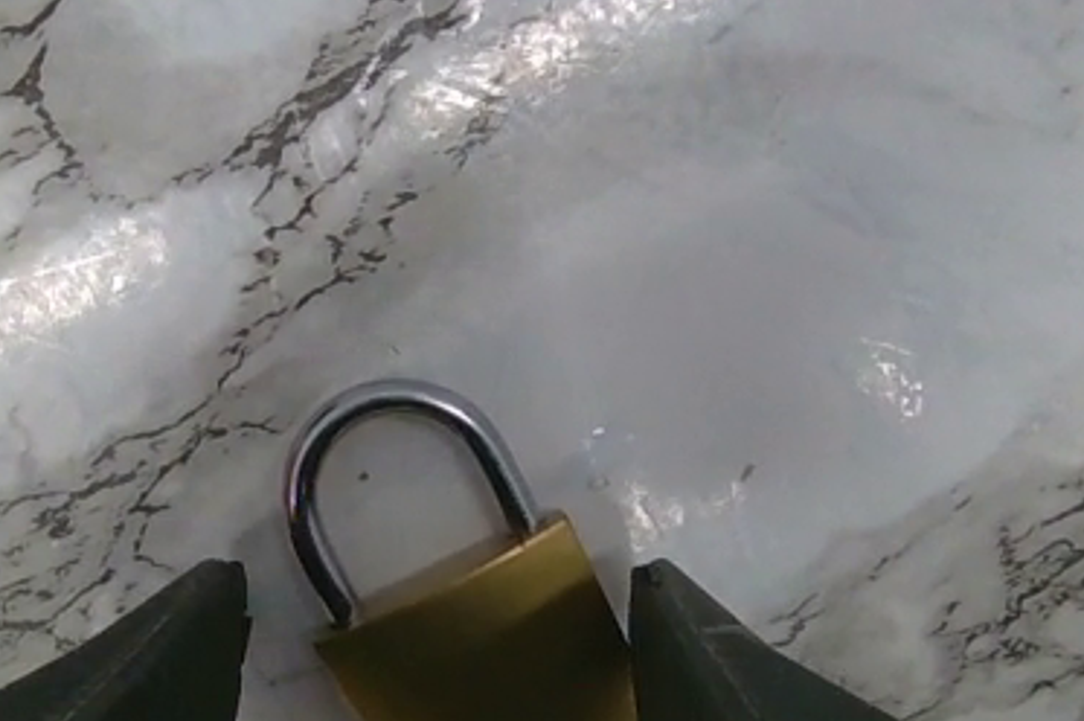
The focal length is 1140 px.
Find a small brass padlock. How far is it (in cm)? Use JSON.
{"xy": [483, 673], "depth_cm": 15.1}
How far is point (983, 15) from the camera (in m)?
0.150
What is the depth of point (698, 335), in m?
0.154
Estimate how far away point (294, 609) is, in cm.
15.5
